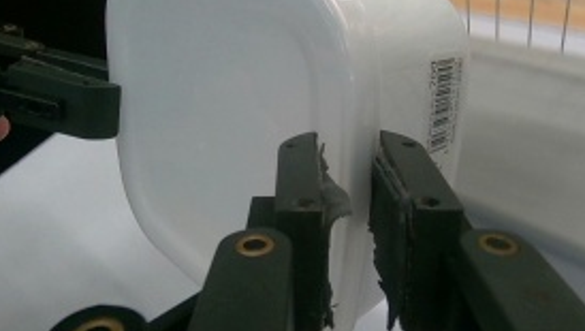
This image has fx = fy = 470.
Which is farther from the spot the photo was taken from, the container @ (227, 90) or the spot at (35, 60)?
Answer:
The spot at (35, 60).
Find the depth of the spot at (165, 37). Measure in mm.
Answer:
168 mm.
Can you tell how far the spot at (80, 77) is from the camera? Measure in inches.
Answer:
7.1 in.
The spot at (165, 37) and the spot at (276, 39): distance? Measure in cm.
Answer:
6.2 cm.
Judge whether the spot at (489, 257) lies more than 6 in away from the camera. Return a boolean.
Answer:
False
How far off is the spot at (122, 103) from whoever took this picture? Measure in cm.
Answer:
19.4 cm.
